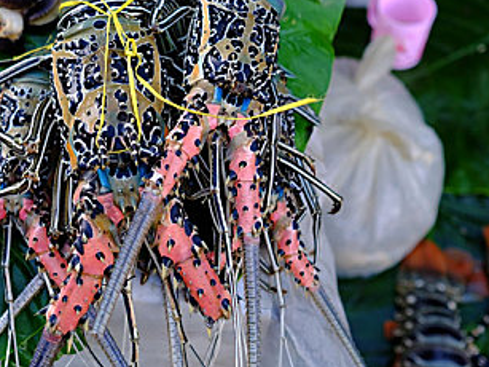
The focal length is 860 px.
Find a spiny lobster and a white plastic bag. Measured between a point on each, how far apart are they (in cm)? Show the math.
Spiny lobster: at (16, 198), depth: about 59.9 cm
White plastic bag: at (376, 165), depth: about 102.5 cm
Offset across the image: about 37.8 cm
Depth offset = 102.5 - 59.9 = 42.6 cm
Straight-line distance = sqrt(offset across the image^2 + depth offset^2) = sqrt(37.8^2 + 42.6^2) = 57.0 cm
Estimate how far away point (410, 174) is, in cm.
102.4
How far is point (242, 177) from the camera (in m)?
0.538
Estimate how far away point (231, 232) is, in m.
0.541
